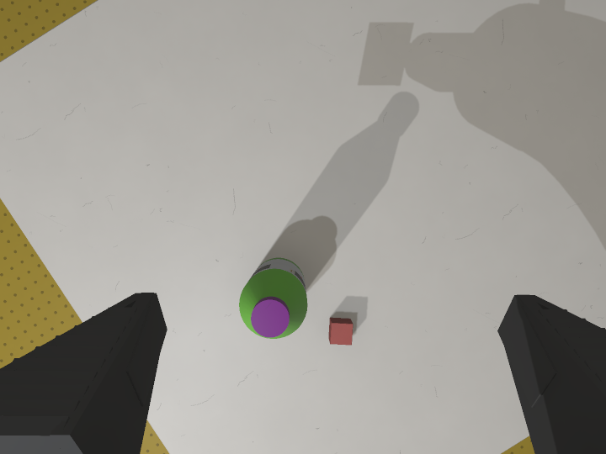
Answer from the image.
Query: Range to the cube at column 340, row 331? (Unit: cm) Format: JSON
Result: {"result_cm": 47.1}
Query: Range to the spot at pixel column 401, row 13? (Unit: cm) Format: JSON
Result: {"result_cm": 48.4}
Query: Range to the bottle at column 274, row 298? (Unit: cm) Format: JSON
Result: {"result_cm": 33.9}
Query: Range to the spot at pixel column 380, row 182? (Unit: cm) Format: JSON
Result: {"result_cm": 49.0}
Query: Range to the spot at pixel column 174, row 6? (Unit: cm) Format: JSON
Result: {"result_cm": 47.9}
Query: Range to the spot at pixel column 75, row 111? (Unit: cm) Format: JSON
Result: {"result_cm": 48.1}
